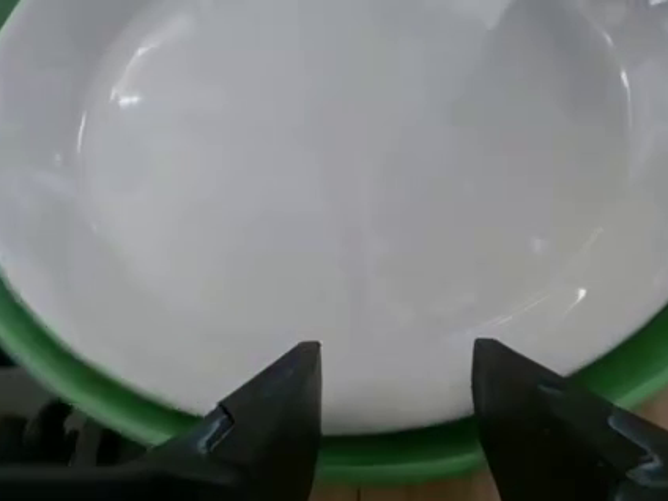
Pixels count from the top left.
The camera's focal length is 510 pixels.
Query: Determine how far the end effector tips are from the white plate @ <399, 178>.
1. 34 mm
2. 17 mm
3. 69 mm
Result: 3. 69 mm
